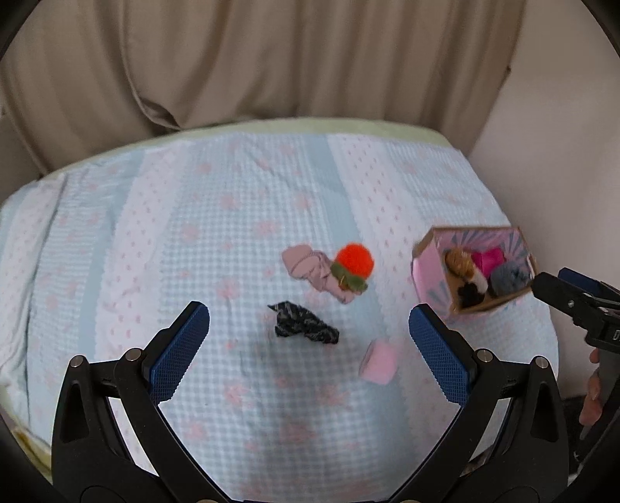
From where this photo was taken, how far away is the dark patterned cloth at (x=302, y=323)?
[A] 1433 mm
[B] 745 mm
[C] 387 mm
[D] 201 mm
[C]

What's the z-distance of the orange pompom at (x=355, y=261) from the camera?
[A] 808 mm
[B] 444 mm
[B]

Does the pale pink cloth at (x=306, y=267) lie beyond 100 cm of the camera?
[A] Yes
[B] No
[B]

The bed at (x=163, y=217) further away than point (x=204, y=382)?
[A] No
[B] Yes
[B]

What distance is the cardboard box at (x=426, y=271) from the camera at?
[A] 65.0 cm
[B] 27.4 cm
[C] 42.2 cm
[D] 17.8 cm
[C]

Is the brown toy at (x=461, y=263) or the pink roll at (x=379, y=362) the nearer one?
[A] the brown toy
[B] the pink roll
[B]

